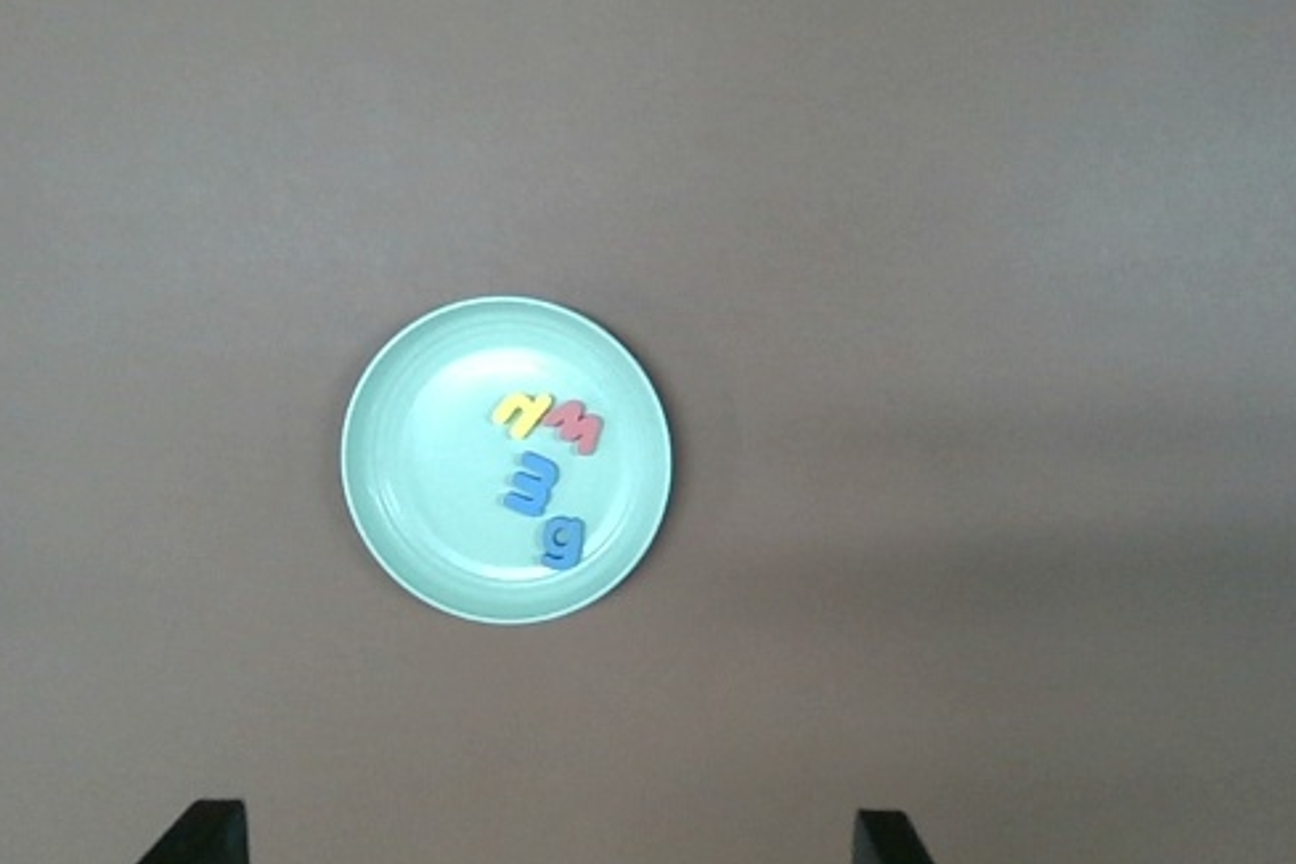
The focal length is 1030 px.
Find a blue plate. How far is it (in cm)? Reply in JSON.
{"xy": [507, 428], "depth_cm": 63.2}
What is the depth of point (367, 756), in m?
0.68
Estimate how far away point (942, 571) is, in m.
0.64
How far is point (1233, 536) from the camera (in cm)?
63.5
